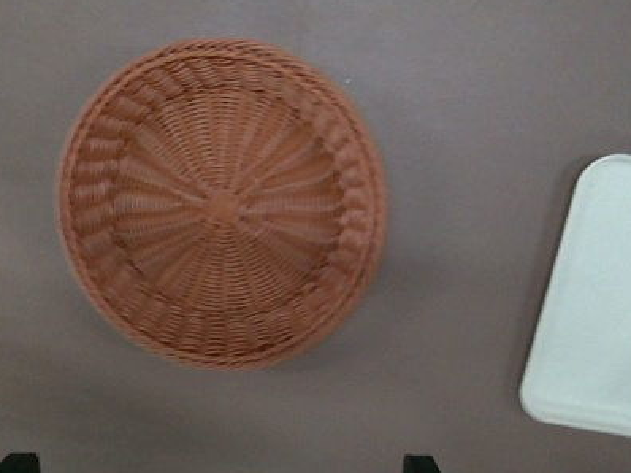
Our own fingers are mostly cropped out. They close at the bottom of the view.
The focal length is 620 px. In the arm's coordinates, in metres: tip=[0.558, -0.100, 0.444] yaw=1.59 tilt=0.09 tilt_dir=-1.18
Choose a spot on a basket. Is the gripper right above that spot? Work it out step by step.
Basket: pixel (222, 203)
Where the gripper would land: (295, 232)
Offset right in the picture: about -0.069 m
Offset up in the picture: about 0.026 m
Picture right, in the arm's axes = (cos(yaw), sin(yaw)) = (cos(1.59), sin(1.59)) = (-0.019, 1.000)
Picture up, in the arm's axes = (-sin(yaw), cos(yaw)) = (-1.000, -0.019)
Move = offset right * picture right + offset up * picture up = -0.069 * (-0.019, 1.000) + 0.026 * (-1.000, -0.019) = (-0.025, -0.069) m
New position = tip + move = (0.558, -0.100) + (-0.025, -0.069) = (0.533, -0.169) m
Length of the move = sqrt((-0.025)^2 + (-0.069)^2) = 0.073 m
Lined up (within 0.02 m)? 0.073 >= 0.02, so no
